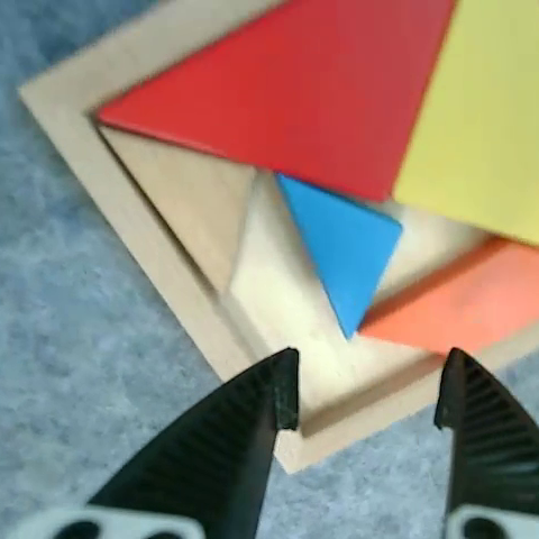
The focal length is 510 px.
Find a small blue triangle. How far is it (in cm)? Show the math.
Pixel: (348, 253)
Edge pixels: (311, 257), (398, 221)
Size in the image = sqrt((398 - 311)^2 + (257 - 221)^2) = 94 px
Real size: about 2.4 cm
Depth = focal length * real size / size in the image = 510 * 2.4 / 94 = 13.0 cm
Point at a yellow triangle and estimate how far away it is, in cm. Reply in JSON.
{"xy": [500, 135], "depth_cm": 12.4}
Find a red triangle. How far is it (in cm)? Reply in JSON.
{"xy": [298, 90], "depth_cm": 11.3}
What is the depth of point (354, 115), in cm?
11.7
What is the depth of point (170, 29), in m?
0.106
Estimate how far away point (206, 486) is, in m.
0.083
